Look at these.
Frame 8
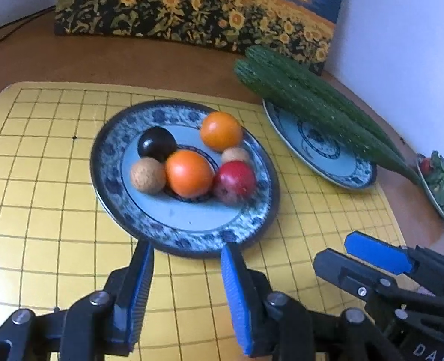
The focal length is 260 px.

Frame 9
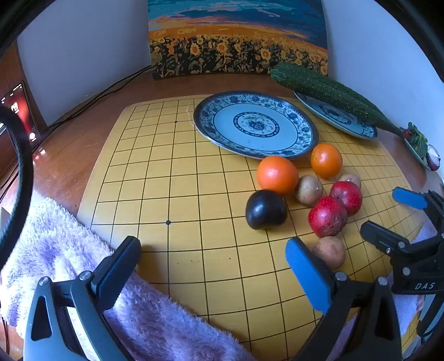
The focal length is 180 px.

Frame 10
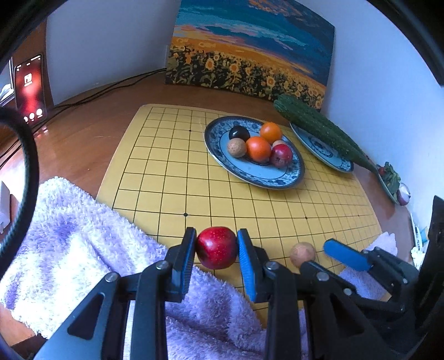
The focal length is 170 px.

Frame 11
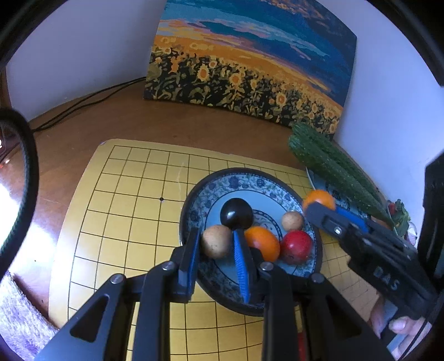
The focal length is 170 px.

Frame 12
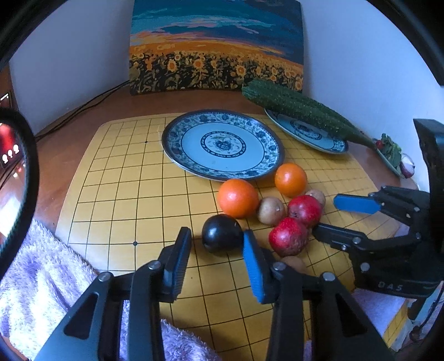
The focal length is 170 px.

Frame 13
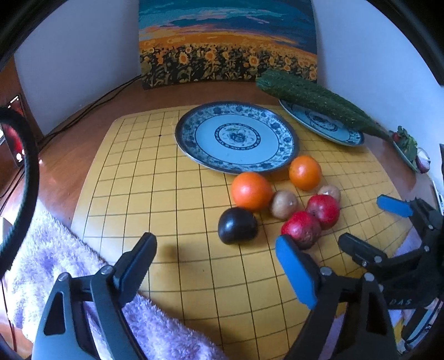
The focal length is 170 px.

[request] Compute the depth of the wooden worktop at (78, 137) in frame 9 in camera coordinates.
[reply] ~0.200 metres
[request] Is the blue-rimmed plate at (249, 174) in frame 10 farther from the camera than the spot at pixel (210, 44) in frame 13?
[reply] Nope
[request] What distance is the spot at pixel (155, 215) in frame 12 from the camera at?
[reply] ~0.137 metres
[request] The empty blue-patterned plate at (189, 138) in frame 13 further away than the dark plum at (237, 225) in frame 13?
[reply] Yep
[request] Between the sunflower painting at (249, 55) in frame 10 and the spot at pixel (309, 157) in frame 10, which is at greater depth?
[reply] The sunflower painting at (249, 55) in frame 10
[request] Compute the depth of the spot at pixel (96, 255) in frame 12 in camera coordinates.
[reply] ~0.106 metres
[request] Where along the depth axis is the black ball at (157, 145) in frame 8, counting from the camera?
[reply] ~0.180 metres
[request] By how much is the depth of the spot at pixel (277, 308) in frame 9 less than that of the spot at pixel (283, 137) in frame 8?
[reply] 0.172 metres
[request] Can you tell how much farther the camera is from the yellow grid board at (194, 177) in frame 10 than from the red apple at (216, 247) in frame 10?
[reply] ~0.081 metres
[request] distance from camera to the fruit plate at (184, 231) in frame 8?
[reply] ~0.171 metres
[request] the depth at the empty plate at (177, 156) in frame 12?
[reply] ~0.174 metres
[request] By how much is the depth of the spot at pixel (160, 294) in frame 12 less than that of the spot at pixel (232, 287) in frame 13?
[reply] 0.040 metres
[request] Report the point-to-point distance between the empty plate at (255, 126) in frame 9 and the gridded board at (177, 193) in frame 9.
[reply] ~0.120 metres
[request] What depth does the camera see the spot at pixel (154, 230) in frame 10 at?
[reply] ~0.136 metres
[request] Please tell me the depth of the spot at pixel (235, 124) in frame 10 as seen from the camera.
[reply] ~0.256 metres
